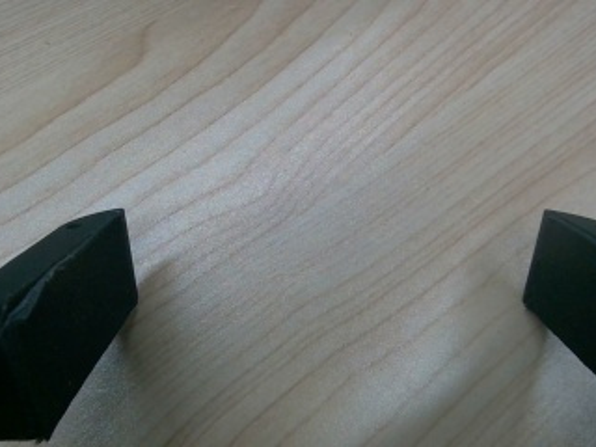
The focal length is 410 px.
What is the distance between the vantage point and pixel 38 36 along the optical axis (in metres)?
0.134

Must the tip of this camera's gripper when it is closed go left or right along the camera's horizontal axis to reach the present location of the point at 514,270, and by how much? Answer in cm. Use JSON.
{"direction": "right", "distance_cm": 4.6}

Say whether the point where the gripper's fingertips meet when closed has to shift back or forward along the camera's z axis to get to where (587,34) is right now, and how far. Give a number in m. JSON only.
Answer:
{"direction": "forward", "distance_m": 0.027}

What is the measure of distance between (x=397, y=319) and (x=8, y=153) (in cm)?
11.7

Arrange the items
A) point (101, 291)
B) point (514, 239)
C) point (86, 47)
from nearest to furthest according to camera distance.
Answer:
point (101, 291) → point (514, 239) → point (86, 47)

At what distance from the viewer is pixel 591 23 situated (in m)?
0.141

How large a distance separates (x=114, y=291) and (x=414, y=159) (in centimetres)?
8.5

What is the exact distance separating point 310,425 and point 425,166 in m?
0.074

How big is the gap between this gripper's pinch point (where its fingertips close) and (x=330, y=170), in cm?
1.7

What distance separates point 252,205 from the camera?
11.0 cm

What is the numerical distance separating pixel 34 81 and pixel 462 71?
0.137 metres

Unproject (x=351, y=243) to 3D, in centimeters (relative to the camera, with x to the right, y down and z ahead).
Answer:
(1.4, 0.5, 10.6)

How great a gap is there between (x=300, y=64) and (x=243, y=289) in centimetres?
7.6

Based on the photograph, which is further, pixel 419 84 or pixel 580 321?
pixel 419 84

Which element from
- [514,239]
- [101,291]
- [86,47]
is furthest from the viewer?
[86,47]

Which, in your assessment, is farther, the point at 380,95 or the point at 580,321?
the point at 380,95

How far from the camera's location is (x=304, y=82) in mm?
128

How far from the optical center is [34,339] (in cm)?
5.7

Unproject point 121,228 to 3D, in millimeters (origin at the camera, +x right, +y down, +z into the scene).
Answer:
(-35, 1, 80)

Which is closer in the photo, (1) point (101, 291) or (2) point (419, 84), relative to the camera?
(1) point (101, 291)

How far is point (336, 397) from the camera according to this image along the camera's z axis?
90 mm

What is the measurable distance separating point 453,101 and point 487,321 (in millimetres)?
68

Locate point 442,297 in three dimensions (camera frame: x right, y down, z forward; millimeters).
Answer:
(36, 18, 100)

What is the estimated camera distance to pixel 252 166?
0.376 ft

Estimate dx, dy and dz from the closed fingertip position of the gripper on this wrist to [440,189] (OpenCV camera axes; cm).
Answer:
(3.0, -1.2, 0.1)

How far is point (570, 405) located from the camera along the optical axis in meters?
0.090

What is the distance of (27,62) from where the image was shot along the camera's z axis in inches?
5.10
